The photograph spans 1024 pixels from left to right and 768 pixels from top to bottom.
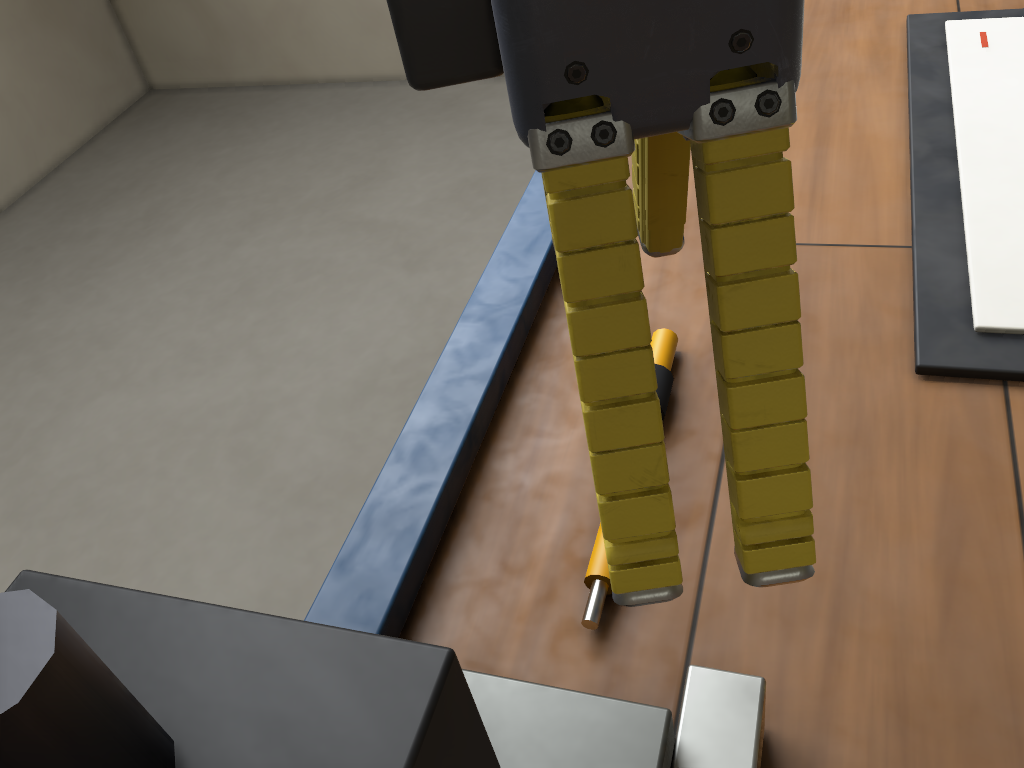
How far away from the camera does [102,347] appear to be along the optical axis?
86.61 inches

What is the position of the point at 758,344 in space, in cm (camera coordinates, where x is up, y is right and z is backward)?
(0.8, 5.0, -18.2)

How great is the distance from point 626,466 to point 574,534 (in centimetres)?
27.4

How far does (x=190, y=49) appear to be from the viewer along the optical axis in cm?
325.1

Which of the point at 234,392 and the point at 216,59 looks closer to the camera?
the point at 234,392

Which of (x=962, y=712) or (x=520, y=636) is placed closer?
(x=962, y=712)

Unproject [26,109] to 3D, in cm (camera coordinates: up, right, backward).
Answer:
(88.9, -157.2, -291.5)

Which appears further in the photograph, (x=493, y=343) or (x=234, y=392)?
(x=234, y=392)

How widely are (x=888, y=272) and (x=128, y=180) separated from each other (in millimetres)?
2787

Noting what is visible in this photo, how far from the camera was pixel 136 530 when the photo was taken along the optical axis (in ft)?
5.652

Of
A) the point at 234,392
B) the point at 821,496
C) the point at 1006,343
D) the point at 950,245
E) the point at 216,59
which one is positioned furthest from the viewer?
the point at 216,59

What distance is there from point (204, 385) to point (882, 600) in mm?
1831

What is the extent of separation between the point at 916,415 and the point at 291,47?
305.9 centimetres

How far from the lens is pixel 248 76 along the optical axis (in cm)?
325.9

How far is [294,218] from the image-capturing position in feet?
8.230

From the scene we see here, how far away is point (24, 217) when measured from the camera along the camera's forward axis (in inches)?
110.33

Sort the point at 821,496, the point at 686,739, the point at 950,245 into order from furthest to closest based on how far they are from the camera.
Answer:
the point at 950,245
the point at 821,496
the point at 686,739

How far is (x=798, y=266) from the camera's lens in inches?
23.20

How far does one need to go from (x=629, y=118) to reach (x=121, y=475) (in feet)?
6.188

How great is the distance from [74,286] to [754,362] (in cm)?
258.5

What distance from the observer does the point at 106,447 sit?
1919mm

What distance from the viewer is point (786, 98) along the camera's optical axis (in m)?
0.163

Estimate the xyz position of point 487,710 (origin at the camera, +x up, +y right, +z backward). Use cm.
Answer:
(-12.0, -0.9, -33.2)
